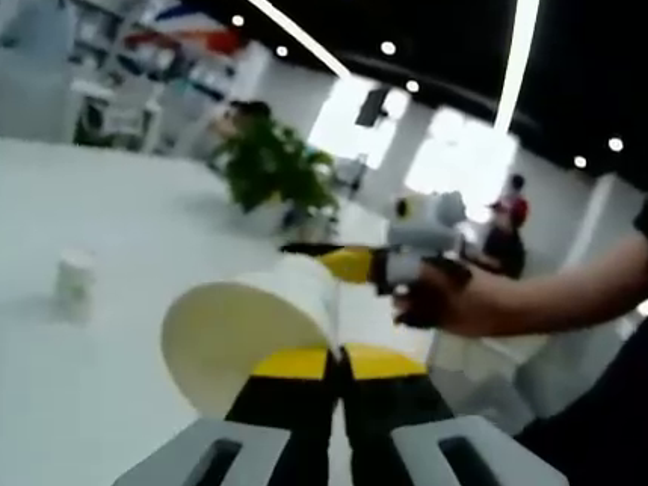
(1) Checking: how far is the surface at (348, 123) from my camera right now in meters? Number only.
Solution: 5.43
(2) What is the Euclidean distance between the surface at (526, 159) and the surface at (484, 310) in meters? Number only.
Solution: 5.43
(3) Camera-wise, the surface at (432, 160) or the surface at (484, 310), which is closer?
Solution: surface at (484, 310)
